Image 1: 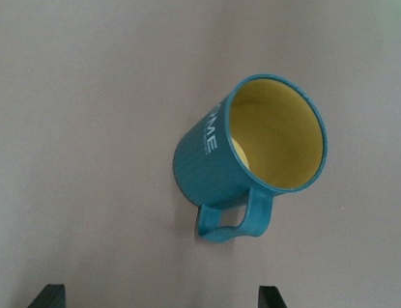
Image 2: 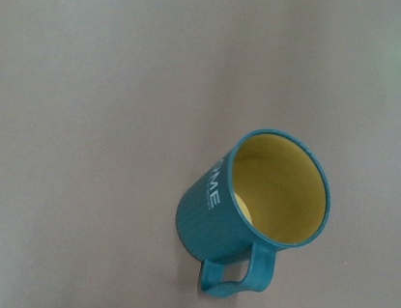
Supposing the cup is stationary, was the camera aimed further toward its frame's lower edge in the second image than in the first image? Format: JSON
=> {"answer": "no"}
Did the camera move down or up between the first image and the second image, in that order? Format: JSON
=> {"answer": "up"}
